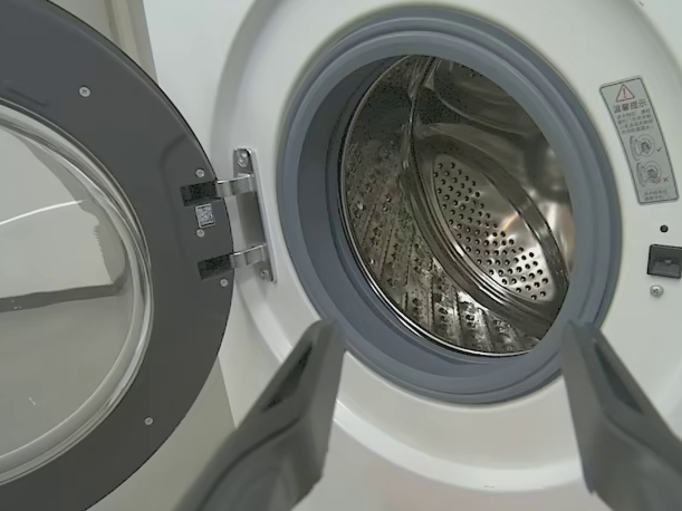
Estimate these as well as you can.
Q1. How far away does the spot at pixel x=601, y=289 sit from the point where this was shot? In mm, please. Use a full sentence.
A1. The z-distance from the camera to the spot at pixel x=601, y=289 is 354mm.

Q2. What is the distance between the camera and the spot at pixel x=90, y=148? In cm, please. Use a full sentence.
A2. Measured from the camera, the spot at pixel x=90, y=148 is 46.4cm away.

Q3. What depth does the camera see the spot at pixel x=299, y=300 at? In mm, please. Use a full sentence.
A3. Relative to the camera, the spot at pixel x=299, y=300 sits at a depth of 569mm.

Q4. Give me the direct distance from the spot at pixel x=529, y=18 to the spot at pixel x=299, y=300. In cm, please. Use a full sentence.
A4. The real-world distance between the spot at pixel x=529, y=18 and the spot at pixel x=299, y=300 is approximately 34.0cm.

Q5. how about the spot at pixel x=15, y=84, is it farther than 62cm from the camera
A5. no

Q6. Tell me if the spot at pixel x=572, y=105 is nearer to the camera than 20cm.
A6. no

